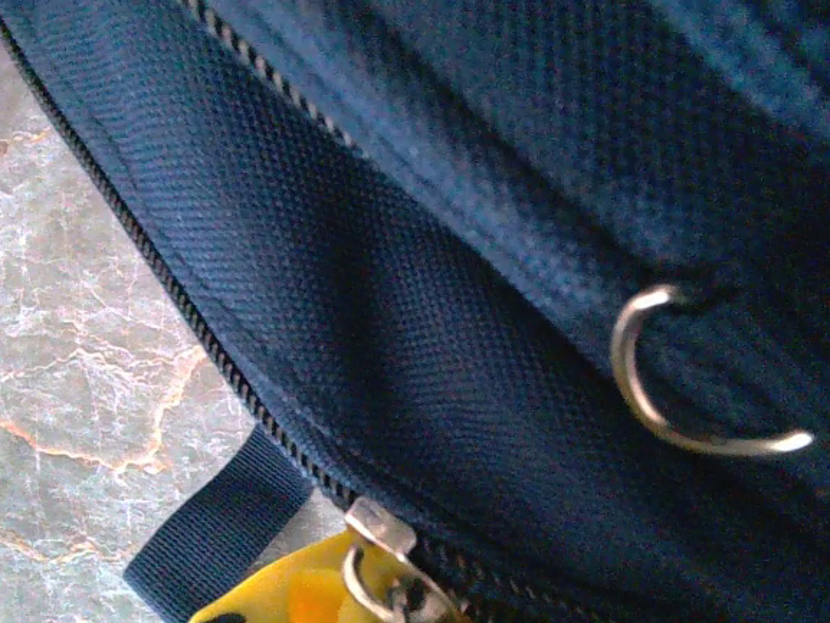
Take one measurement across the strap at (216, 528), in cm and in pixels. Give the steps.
True size ~ 2.7 cm
Edges: (187, 500), (252, 562)
Apparent size = sqrt((252 - 187)**2 + (562 - 500)**2) = 90 px
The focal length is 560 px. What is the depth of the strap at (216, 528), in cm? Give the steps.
Depth = focal length * true size / apparent size = 560 * 2.7 / 90 = 16.8 cm
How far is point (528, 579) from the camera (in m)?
0.071
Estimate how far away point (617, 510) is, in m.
0.069
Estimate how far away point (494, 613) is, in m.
0.062
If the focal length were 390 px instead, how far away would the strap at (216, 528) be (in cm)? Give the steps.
Depth = focal length * true size / apparent size = 390 * 2.7 / 90 = 11.7 cm
